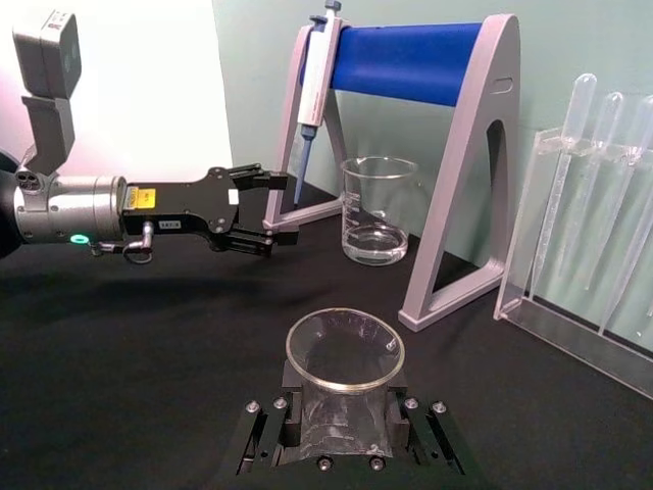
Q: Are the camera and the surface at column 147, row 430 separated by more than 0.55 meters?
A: No
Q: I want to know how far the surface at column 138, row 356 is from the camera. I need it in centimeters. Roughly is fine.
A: 36 centimeters
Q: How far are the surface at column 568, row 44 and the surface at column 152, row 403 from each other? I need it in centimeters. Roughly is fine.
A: 47 centimeters
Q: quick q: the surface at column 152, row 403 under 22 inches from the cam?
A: Yes
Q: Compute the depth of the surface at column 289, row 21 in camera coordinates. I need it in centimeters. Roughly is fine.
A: 69 centimeters
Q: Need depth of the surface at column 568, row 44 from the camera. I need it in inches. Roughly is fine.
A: 14 inches
